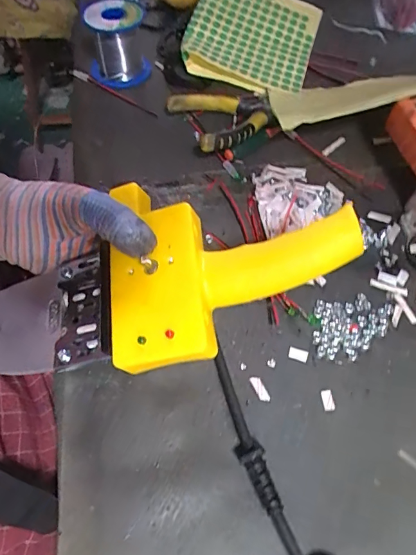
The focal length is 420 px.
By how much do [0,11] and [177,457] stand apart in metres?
1.257

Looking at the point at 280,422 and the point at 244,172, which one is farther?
the point at 244,172

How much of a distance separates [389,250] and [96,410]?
0.891 ft

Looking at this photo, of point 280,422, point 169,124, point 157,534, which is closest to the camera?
point 157,534

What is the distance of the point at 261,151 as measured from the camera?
414 millimetres

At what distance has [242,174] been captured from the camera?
406 mm

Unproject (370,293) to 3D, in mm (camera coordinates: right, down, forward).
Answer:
(132, 13, 341)

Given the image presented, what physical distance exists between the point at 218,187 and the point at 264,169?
5.3cm

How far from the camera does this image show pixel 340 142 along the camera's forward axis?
0.440 meters

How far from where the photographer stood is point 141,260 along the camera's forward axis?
0.836 feet

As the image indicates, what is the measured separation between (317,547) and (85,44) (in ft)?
1.744

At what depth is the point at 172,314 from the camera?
0.243 m

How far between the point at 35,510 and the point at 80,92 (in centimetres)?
41.4

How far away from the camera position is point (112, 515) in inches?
10.16

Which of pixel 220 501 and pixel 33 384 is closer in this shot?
pixel 220 501

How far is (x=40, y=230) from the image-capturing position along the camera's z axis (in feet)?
0.917

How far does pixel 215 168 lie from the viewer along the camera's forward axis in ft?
1.325

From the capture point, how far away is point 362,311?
333 millimetres

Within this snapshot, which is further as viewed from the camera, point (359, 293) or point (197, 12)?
point (197, 12)

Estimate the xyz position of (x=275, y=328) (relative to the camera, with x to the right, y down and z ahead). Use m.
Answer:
(0.052, 0.039, 0.322)

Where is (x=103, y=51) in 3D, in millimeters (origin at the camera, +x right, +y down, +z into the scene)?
(-114, -246, 448)

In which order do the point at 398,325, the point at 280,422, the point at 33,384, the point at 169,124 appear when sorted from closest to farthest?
1. the point at 280,422
2. the point at 398,325
3. the point at 33,384
4. the point at 169,124

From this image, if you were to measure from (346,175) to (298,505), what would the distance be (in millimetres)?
291
